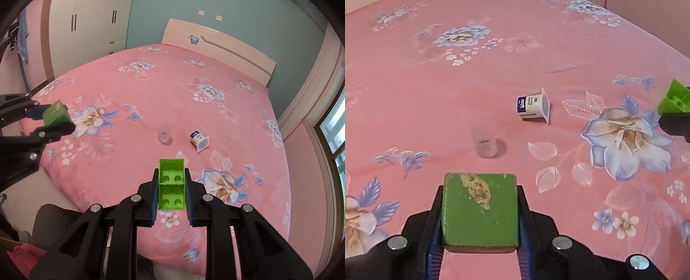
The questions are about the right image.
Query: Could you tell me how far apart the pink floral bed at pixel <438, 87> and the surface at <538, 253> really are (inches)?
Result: 27.1 in
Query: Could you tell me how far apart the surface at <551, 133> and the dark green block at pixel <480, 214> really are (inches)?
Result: 18.4 in
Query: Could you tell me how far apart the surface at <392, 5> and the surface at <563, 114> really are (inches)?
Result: 59.7 in
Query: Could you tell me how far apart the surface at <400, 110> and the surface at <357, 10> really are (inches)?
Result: 61.7 in
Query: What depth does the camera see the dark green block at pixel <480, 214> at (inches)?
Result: 3.7 in
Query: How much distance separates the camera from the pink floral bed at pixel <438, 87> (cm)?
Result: 69.9 cm
